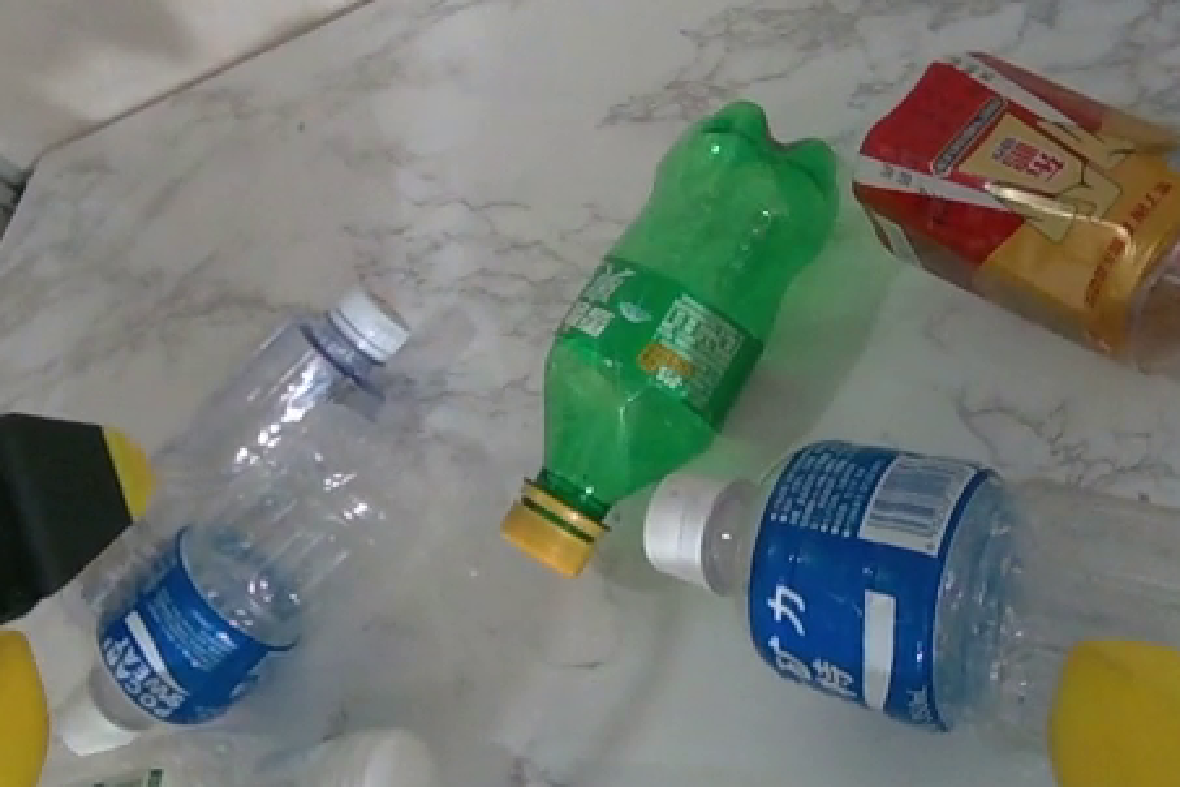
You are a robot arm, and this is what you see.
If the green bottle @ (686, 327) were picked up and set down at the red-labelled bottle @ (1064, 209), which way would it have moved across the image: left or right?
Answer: right
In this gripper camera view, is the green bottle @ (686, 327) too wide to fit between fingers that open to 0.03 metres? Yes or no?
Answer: Yes
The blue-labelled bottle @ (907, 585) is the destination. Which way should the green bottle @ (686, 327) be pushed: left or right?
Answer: right
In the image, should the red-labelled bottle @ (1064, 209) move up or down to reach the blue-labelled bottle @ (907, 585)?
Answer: down
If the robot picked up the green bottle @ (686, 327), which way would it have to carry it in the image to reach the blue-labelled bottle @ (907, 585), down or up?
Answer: down
